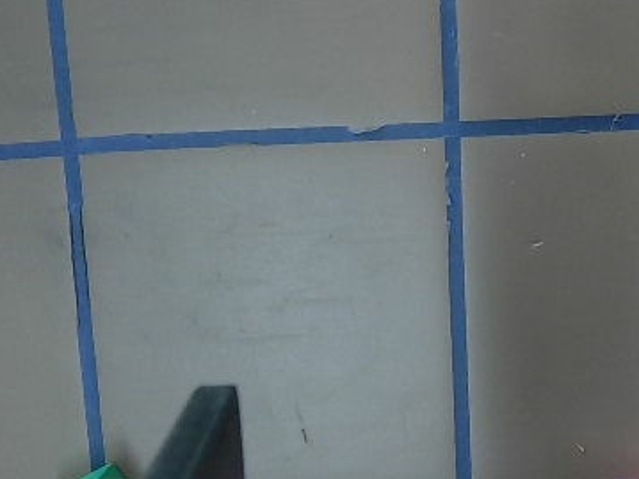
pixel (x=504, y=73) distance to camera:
0.49 meters.
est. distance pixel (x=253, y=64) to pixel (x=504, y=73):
0.15 meters.
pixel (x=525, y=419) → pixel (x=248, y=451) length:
0.18 meters.
